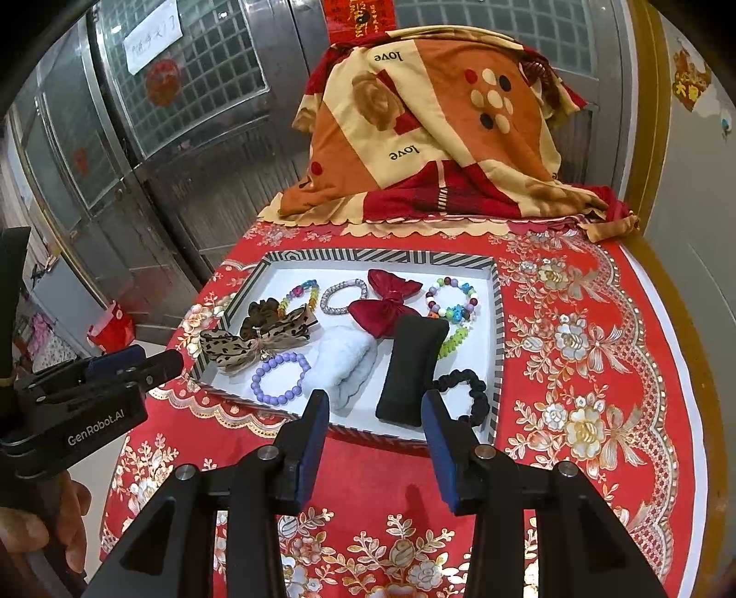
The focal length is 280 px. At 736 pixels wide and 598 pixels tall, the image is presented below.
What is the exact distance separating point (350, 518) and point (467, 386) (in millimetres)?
164

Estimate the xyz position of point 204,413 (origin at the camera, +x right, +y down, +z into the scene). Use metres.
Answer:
(-0.204, 0.106, 0.293)

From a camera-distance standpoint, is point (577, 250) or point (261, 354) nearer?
point (261, 354)

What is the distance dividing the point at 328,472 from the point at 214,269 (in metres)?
1.223

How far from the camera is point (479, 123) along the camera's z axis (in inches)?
16.35

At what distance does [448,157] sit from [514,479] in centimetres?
53.9

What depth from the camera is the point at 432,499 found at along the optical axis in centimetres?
20.2

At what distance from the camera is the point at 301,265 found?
1.360 feet

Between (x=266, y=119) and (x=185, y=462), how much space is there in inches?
32.14

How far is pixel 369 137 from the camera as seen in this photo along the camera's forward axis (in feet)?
1.544

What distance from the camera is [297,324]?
1.053 feet

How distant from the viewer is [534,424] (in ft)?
0.730

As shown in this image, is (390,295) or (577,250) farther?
(577,250)

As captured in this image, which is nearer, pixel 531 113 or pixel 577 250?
pixel 577 250

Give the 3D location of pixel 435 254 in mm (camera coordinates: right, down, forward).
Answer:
(80, -90, 338)

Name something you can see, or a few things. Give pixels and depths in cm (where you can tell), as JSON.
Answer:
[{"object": "black pillow", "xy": [411, 370], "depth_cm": 24.2}, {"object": "green bead string", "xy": [453, 340]}]

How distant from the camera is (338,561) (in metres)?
0.177

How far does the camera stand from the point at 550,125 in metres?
0.444
